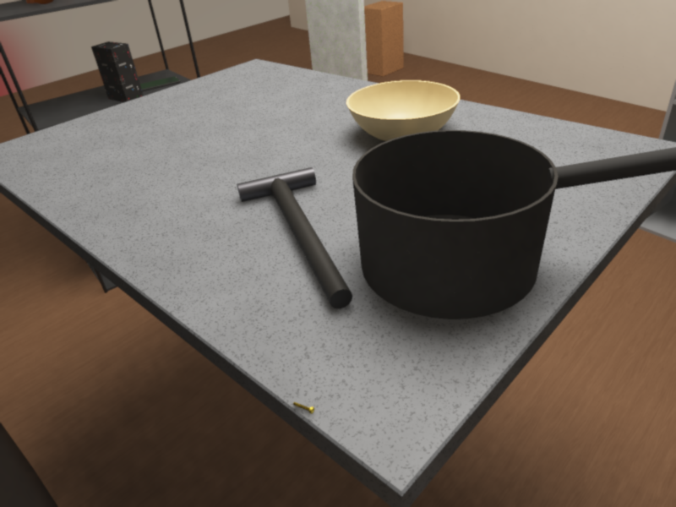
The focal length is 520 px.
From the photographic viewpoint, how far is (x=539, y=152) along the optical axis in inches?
21.32

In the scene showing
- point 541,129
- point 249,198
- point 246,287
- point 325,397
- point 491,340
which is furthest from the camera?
point 541,129

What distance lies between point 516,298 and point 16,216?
2.565 m

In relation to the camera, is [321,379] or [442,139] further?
[442,139]

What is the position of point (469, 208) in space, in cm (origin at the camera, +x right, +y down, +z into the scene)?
(16.3, -5.6, 65.1)

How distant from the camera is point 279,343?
507 millimetres

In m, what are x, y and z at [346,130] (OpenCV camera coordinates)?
(0.016, -0.218, 0.931)

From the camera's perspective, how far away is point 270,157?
2.830 feet

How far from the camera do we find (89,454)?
1351 millimetres

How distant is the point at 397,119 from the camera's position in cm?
79.3

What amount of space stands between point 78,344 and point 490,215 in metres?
1.512

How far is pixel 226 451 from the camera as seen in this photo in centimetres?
132.5

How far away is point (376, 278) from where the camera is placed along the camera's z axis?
1.776ft

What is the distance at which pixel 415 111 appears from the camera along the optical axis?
3.071ft

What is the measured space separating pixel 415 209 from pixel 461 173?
2.84 inches

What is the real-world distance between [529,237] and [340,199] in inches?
12.10
